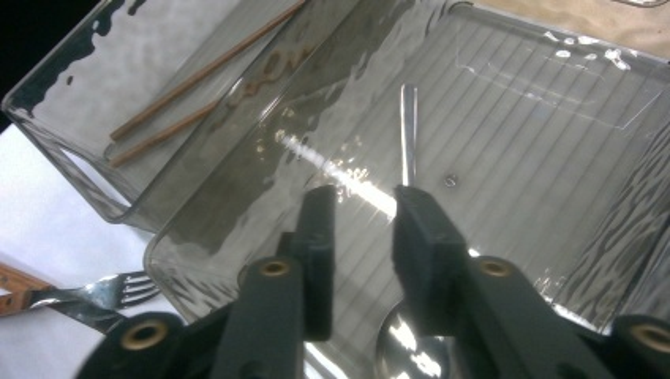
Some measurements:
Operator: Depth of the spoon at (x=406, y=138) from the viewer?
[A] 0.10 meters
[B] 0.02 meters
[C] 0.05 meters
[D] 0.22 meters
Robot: D
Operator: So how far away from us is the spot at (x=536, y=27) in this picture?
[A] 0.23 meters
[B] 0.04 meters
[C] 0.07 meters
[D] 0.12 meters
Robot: A
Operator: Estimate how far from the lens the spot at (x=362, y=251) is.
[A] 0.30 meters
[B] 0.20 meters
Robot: B
